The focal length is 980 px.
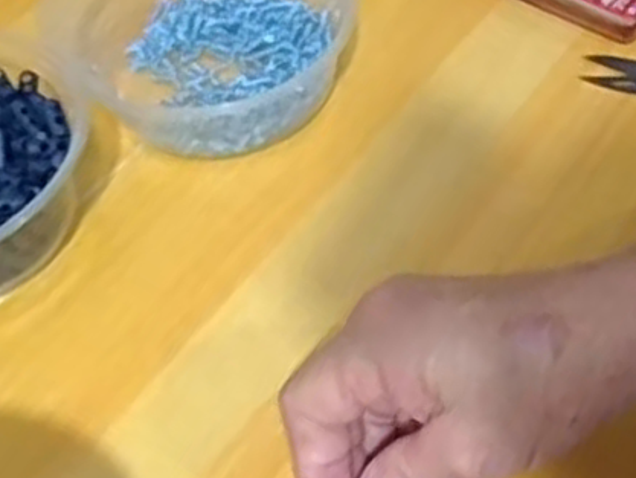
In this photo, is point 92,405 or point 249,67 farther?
point 249,67

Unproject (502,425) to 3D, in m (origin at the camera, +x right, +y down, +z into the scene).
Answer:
(0.058, 0.058, 0.302)

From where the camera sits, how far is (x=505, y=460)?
0.304 metres

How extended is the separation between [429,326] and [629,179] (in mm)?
199

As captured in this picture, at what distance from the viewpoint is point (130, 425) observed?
42.2 centimetres

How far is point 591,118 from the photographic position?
488mm

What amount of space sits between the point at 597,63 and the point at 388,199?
14.4 centimetres

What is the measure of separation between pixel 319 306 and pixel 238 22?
0.590 feet

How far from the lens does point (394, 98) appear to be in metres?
0.526

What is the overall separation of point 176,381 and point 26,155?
120mm

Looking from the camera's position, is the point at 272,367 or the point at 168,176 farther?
the point at 168,176

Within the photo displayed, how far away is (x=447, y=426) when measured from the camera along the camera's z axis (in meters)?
0.315

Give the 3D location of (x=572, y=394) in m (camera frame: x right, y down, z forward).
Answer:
(0.080, 0.049, 0.299)

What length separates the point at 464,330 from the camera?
0.308m

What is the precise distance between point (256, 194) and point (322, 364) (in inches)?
6.92

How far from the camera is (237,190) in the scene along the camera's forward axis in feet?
1.623

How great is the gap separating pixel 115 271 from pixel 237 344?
0.233 feet

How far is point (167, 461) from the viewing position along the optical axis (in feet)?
1.349

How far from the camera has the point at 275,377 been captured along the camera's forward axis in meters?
0.425

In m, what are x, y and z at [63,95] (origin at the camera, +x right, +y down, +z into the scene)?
(-0.110, -0.065, 0.473)
